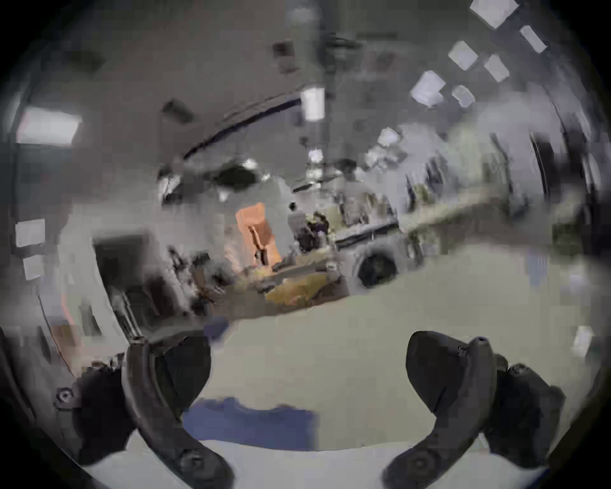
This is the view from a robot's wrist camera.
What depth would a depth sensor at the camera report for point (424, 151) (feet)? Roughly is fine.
17 ft
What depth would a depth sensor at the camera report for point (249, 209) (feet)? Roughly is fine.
21 ft
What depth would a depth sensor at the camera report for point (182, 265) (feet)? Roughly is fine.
10 ft
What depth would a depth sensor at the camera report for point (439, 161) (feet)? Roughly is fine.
16 ft
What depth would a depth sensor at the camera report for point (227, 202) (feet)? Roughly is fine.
21 ft
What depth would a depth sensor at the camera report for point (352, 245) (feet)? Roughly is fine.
5 ft
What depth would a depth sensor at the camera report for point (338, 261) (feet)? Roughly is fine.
5 ft
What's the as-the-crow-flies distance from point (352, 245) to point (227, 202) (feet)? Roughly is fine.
20 ft
